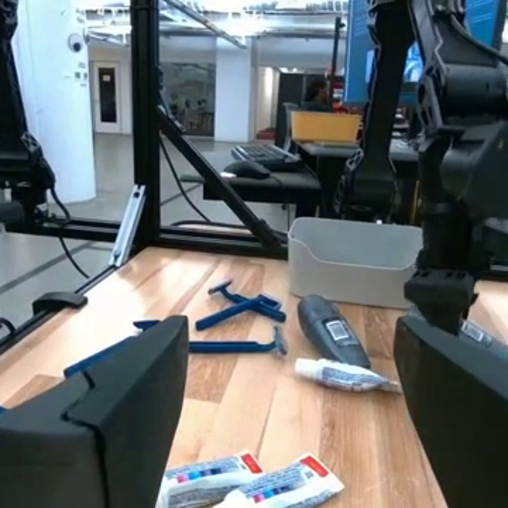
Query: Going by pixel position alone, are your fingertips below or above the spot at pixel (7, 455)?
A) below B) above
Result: B) above
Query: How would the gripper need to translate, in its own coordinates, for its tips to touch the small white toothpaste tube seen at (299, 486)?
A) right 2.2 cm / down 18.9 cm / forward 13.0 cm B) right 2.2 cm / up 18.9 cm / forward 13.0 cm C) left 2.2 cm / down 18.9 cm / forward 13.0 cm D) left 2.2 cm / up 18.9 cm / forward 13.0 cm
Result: A) right 2.2 cm / down 18.9 cm / forward 13.0 cm
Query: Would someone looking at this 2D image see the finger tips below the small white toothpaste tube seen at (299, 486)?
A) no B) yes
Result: A) no
